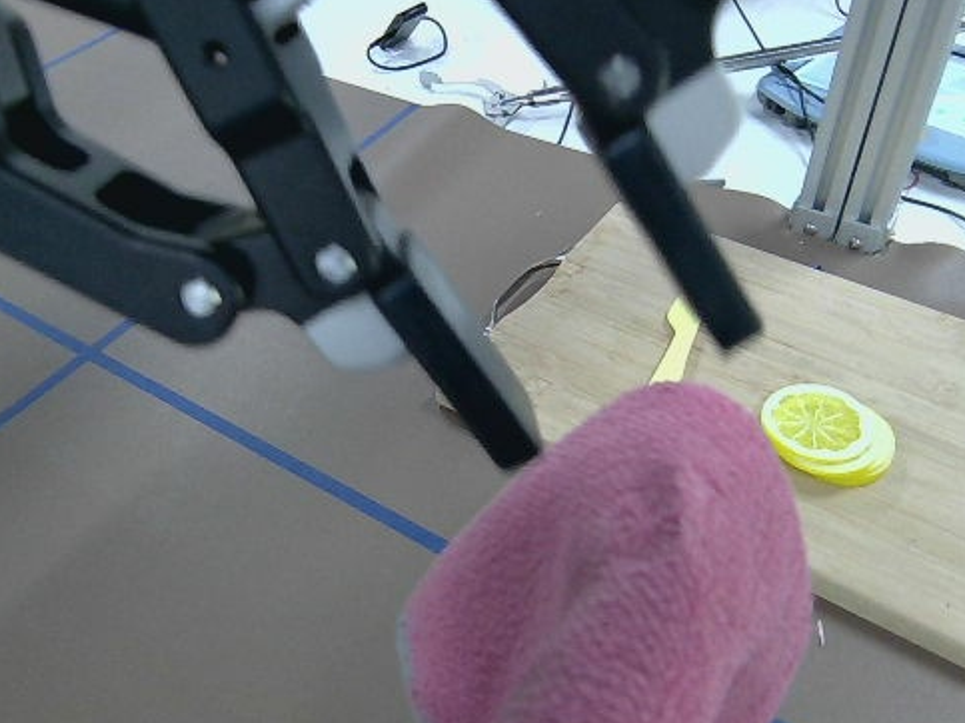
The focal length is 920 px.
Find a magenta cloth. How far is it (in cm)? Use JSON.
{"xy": [602, 642], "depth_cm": 15.2}
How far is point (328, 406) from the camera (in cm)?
59.9
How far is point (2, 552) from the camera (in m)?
0.534
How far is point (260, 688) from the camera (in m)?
0.463
